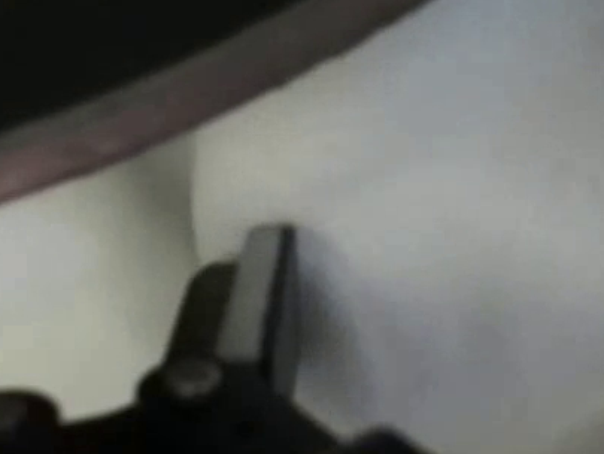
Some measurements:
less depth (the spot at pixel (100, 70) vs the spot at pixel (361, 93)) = spot at pixel (100, 70)
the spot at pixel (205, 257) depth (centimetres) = 16.3
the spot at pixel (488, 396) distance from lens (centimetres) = 16.6
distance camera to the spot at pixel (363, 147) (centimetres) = 15.4
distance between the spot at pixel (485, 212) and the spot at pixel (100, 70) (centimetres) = 6.4
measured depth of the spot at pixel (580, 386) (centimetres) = 16.7
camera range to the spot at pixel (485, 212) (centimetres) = 15.7
